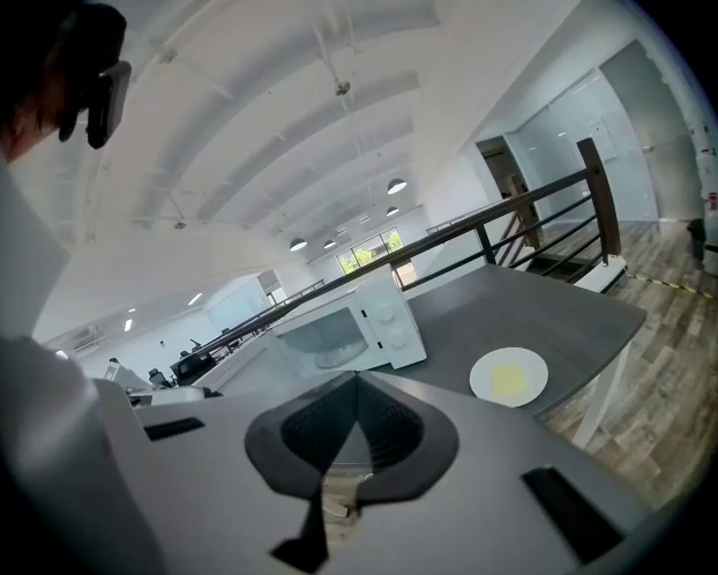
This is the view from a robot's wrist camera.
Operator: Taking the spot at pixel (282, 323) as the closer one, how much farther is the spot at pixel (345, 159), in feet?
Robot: ~11.6 feet
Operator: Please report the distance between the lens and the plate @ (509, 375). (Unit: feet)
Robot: ~0.9 feet
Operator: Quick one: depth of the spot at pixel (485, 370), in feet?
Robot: ~1.1 feet
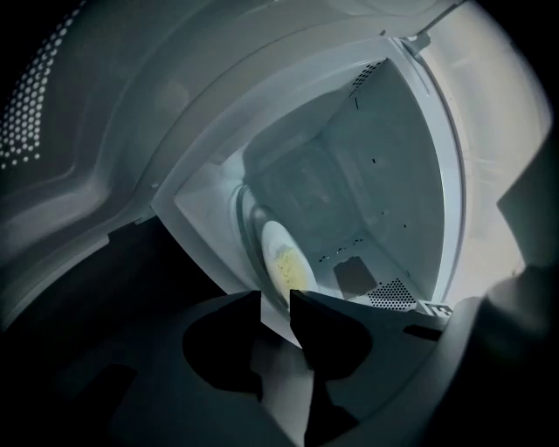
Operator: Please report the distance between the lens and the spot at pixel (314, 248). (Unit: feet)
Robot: ~1.3 feet
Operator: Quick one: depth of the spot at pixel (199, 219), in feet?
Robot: ~0.3 feet
